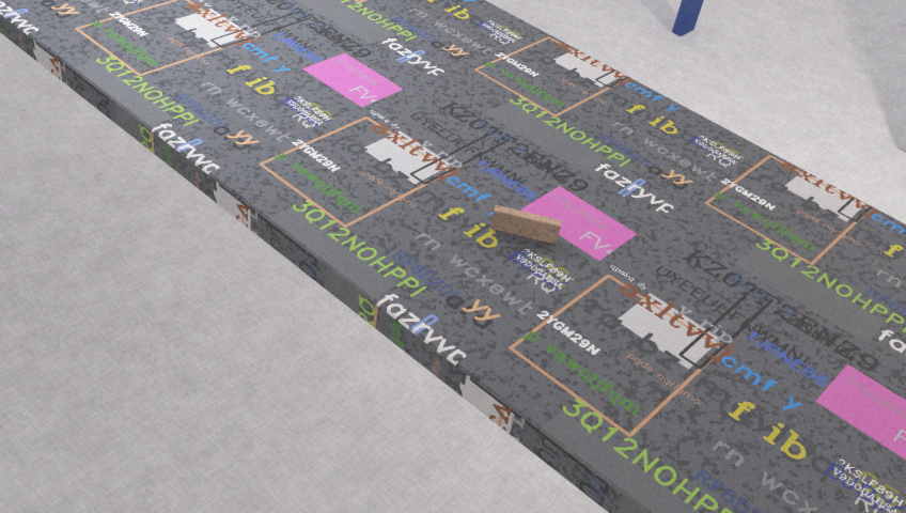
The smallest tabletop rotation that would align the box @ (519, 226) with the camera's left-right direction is 12°.
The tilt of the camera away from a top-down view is 50°.
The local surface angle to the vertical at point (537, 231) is 0°.
